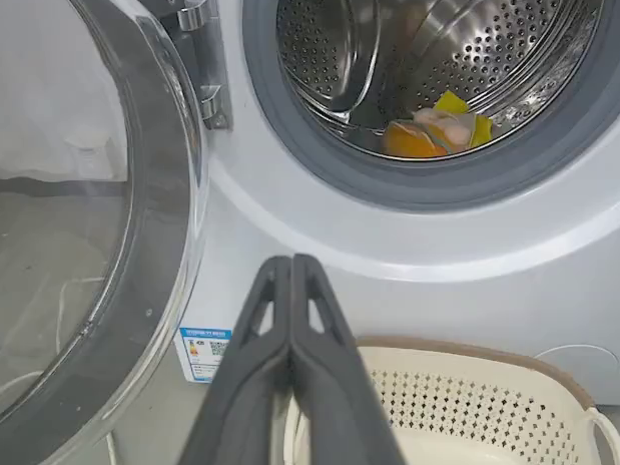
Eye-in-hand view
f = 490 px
closest to lens, the spot at (506, 61) or the spot at (321, 213) = spot at (321, 213)
the spot at (421, 268) z-depth (centimetres) = 54.0
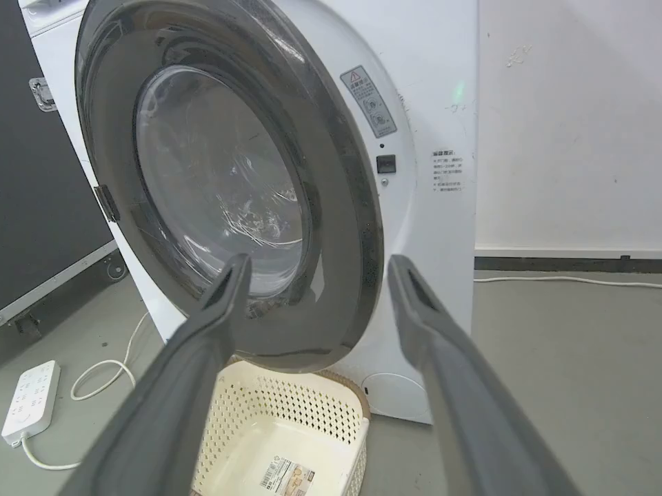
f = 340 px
closest to lens, the spot at (116, 277) or the spot at (627, 162) = spot at (627, 162)
the spot at (70, 370) z-depth (centimetres) = 89.2
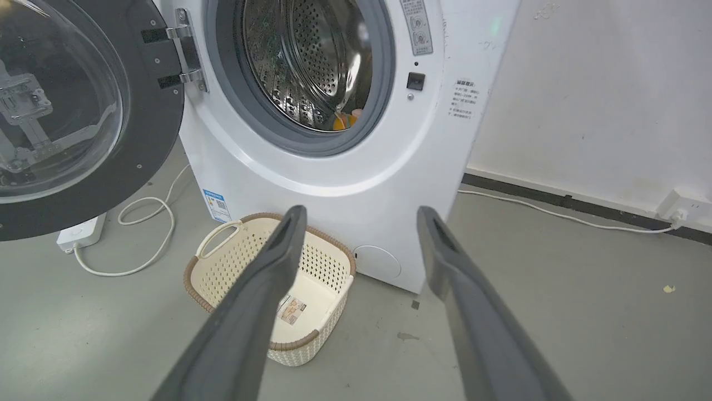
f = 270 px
closest to lens, the spot at (203, 165) or the spot at (330, 190) = spot at (330, 190)
the spot at (87, 296) z-depth (centimetres) = 62.2
